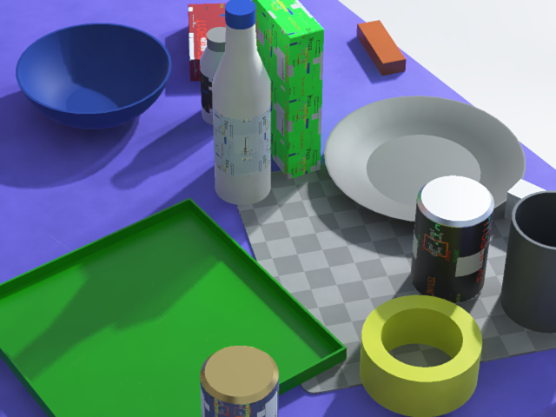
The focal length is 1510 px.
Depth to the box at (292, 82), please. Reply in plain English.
Its depth is about 1.56 metres.
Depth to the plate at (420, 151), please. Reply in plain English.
Its depth is about 1.67 metres.
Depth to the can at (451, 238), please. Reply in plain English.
Its depth is about 1.43 metres.
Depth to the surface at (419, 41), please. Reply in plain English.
Its depth is about 3.45 metres.
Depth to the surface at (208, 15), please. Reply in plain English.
Its depth is about 1.83 metres.
